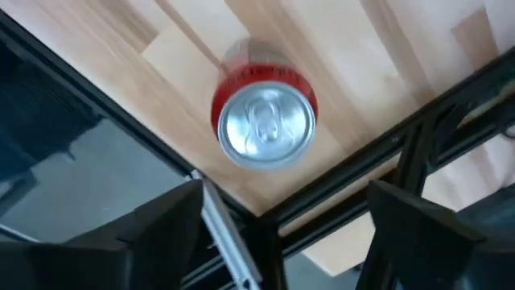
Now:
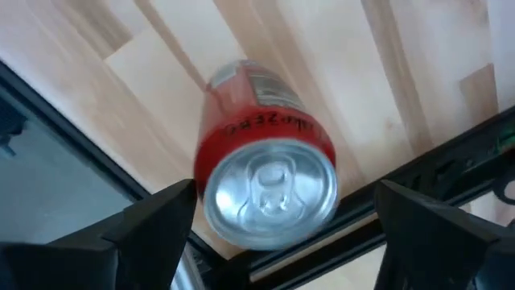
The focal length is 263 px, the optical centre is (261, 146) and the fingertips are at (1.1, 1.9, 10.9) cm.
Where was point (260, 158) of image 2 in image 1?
[253, 99]
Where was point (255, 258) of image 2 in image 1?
[282, 211]
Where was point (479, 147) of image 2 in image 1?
[480, 89]
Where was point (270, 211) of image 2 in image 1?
[267, 140]
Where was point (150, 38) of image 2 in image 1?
[174, 32]
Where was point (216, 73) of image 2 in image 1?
[226, 52]
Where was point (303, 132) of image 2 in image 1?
[283, 76]
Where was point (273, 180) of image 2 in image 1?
[265, 115]
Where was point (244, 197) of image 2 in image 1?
[247, 130]
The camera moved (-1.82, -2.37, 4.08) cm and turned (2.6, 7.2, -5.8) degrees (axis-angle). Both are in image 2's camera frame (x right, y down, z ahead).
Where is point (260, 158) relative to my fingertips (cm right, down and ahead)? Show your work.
Same point in image 1: (253, 99)
Lens distortion: small
Corrected for the turn = (253, 99) rotated by (-2.6, -7.2, 5.8) degrees = (224, 109)
Parallax in y = 109 - 158 = -49 px
Pixels from centre = 109 - 146 = -37 px
Depth = (focal length * move down - pixels from centre * move ahead) / parallax = (263 * (-2.37) - (-37) * 4.08) / (-49) = (-623.31 - (-150.96)) / (-49) = -472.35 / (-49) = 9.6 cm
Right of the camera = (x - centre x) * depth / focal length = (260 - 261) * 9.6 / 263 = 0.0 cm
Down from the camera = (y - centre y) * depth / focal length = (158 - 146) * 9.6 / 263 = 0.4 cm
From the fingertips = (right, down, depth) - fingertips = (0.0, 0.4, 9.6) - (1.1, 1.9, 10.9) = (-1.1, -1.5, -1.3) cm
Is that point where the fingertips would close? maybe
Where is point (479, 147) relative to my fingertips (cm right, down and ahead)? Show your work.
Same point in image 1: (480, 89)
Lens distortion: small
Corrected for the turn = (480, 89) rotated by (-2.6, -7.2, 5.8) degrees = (431, 124)
Parallax in x = 431 - 479 = -48 px
Pixels from centre = 431 - 261 = 170 px
Depth = (focal length * move right - pixels from centre * move ahead) / parallax = (263 * (-1.82) - 170 * 4.08) / (-48) = (-478.66 - 693.6) / (-48) = -1172.26 / (-48) = 24.4 cm
Right of the camera ~ 20.6 cm
Down from the camera ~ 0.1 cm
From the fingertips = (right, down, depth) - fingertips = (20.6, 0.1, 24.4) - (1.1, 1.9, 10.9) = (19.5, -1.8, 13.5) cm
Is that point where the fingertips would close? no
